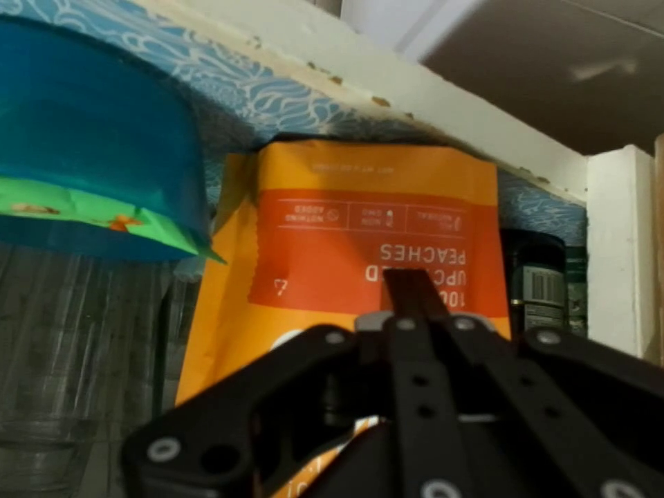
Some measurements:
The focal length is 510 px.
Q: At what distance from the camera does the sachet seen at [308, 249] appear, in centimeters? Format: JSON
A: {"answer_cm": 17.8}
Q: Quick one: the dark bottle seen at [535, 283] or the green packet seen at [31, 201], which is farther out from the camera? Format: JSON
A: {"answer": "dark bottle"}
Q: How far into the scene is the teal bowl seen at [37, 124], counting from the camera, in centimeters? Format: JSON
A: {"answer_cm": 12.5}
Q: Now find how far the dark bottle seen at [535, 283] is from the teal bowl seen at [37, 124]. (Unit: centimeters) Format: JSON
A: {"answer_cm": 24.7}
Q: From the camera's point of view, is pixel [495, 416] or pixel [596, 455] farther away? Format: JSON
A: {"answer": "pixel [495, 416]"}
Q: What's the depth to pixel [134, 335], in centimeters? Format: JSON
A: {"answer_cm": 32.2}
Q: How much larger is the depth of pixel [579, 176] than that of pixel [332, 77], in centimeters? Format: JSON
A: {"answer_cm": 8.1}
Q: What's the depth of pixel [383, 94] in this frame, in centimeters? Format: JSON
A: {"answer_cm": 16.7}
